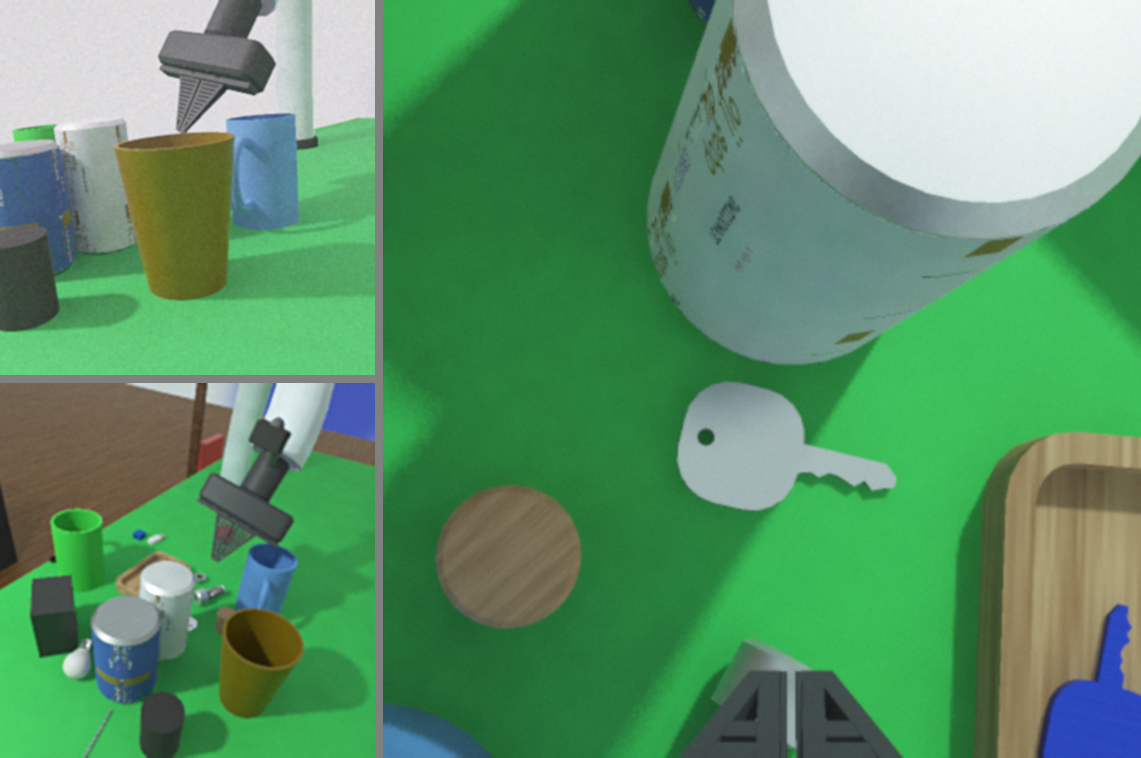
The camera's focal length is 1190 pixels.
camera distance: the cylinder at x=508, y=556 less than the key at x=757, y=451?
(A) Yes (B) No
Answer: (A)
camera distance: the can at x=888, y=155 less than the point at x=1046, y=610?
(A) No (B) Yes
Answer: (B)
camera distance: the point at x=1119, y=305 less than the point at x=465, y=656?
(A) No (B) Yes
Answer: (A)
